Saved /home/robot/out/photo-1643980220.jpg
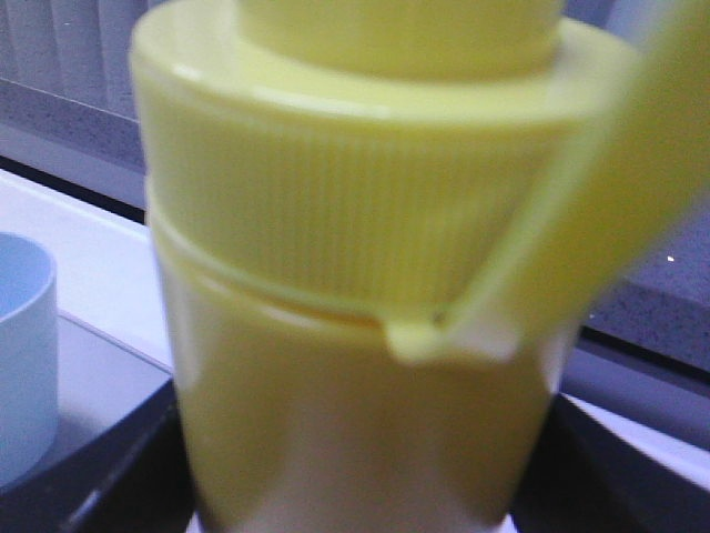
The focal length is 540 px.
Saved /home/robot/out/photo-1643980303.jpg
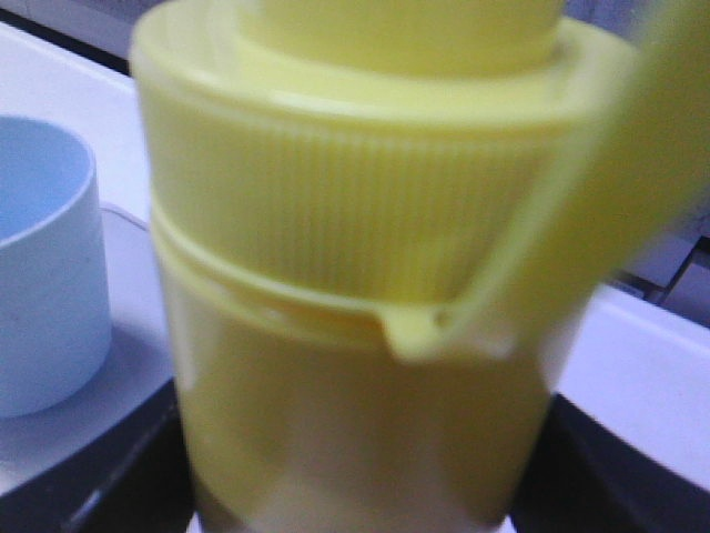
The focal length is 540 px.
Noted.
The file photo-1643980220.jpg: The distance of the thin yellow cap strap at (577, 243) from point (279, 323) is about 0.04 m.
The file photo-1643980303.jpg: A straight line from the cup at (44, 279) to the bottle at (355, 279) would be 0.13 m long.
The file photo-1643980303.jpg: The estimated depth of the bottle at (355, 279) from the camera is 0.06 m.
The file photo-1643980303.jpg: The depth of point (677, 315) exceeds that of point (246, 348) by 0.26 m.
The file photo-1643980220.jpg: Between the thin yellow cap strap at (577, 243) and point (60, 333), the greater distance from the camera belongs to point (60, 333).
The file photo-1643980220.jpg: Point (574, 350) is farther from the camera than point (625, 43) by 0.31 m.
